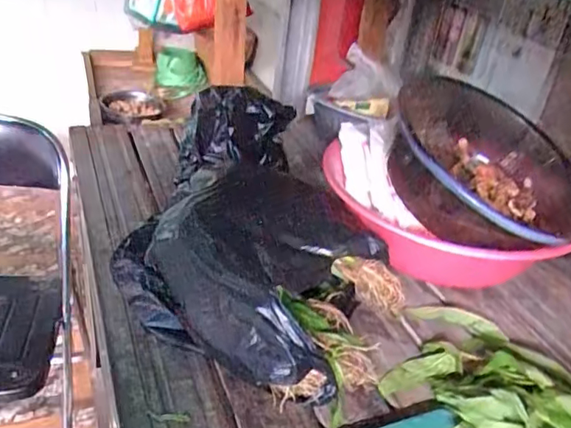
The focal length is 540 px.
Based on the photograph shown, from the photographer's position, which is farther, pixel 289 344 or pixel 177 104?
pixel 177 104

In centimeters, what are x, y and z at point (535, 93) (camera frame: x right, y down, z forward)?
(54.6, -26.2, 119.1)

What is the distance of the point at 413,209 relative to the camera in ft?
2.42

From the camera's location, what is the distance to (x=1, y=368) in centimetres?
120.9

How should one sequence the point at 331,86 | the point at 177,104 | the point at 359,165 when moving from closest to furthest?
the point at 359,165 < the point at 331,86 < the point at 177,104

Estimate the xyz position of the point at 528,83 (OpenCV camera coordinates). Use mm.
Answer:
(534, -286, 1197)

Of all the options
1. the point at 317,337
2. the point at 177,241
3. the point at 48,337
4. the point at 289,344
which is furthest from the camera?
the point at 48,337

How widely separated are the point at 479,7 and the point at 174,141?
837 millimetres

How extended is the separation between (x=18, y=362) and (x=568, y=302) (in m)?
1.14

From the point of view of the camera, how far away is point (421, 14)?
139.8cm

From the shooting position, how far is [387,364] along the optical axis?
1.983 ft

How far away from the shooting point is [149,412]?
1.741 feet

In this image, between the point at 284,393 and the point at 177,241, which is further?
the point at 177,241

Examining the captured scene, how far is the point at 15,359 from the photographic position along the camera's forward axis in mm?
1244

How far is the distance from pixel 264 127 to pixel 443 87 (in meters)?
0.28

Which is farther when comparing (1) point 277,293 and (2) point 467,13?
(2) point 467,13

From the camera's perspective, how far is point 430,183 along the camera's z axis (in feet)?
2.31

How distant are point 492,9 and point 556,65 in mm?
247

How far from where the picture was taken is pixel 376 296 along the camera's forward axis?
2.231 ft

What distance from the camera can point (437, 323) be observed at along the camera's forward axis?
0.68 meters

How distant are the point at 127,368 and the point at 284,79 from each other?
965 millimetres

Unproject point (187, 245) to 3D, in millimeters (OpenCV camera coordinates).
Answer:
(-105, 34, 580)

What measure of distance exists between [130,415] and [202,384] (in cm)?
7.7
